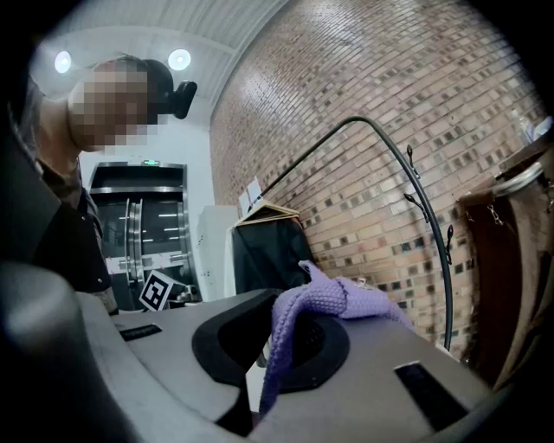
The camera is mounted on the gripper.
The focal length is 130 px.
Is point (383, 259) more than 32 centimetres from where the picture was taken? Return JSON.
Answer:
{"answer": true}
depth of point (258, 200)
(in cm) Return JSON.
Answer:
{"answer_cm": 100.8}
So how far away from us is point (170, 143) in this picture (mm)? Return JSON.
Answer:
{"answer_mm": 2435}
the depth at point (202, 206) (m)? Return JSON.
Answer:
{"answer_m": 2.419}
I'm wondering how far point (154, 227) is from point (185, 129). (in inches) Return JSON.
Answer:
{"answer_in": 109.6}
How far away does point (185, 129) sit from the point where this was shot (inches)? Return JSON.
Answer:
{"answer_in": 108.3}
